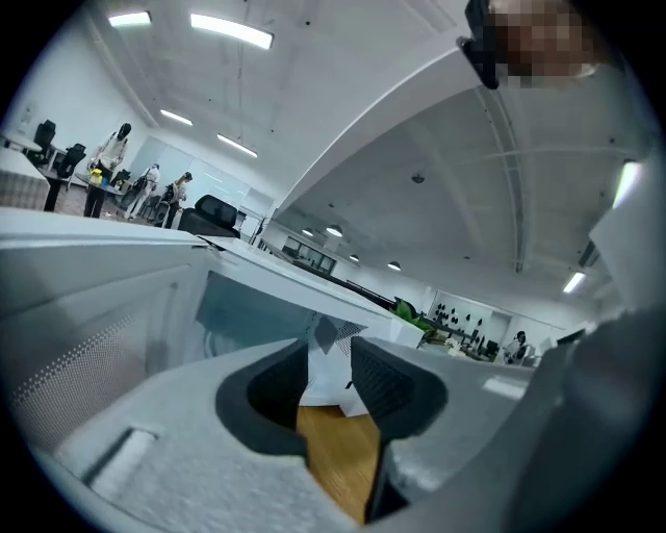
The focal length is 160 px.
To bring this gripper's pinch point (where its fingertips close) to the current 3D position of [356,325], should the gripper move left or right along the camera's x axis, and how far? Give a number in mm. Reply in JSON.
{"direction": "right", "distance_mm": 41}

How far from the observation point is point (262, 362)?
2.55 inches

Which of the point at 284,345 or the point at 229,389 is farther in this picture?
the point at 284,345

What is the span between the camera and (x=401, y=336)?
0.907 feet

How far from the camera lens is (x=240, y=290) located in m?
0.40

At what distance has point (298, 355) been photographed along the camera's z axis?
8.5 centimetres

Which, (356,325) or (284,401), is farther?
(356,325)

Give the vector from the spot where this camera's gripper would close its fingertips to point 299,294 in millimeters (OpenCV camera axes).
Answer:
(-56, -11, 110)

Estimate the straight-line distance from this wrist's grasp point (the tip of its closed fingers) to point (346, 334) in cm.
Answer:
24.4

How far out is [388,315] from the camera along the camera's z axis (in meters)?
0.30

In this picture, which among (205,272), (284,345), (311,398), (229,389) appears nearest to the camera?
(229,389)

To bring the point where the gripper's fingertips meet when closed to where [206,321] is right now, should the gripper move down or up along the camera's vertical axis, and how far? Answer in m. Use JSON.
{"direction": "down", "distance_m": 0.075}

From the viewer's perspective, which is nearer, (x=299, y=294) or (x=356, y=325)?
(x=299, y=294)

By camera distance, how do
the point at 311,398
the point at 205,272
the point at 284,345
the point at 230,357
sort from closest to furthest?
the point at 230,357, the point at 284,345, the point at 205,272, the point at 311,398

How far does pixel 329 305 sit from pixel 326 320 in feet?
0.69

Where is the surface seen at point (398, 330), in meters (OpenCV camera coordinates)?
(0.125, 0.127, 0.274)

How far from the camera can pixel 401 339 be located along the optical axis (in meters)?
0.28

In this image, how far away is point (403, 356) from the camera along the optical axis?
6.4 cm

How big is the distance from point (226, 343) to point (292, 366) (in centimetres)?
31.4

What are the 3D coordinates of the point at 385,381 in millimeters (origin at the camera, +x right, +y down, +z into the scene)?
(26, 57, 64)

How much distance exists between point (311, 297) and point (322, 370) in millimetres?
220

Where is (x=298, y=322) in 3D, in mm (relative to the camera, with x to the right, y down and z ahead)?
(-112, 188, 486)

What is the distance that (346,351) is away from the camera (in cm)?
30.5

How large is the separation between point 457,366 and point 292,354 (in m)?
0.08

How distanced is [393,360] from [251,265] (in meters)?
0.19

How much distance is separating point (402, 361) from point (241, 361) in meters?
0.08

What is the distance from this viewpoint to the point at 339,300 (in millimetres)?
247
